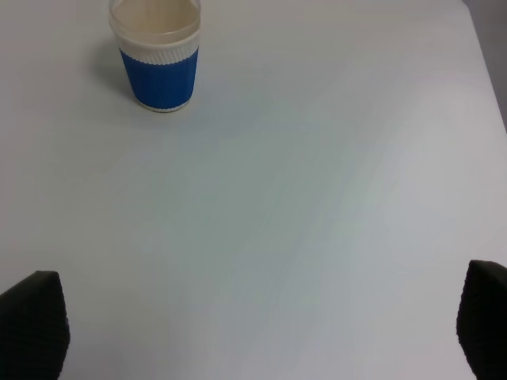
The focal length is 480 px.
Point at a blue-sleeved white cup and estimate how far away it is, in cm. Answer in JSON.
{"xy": [156, 55], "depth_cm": 32.0}
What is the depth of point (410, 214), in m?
0.342
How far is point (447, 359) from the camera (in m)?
0.282
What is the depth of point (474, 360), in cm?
11.9
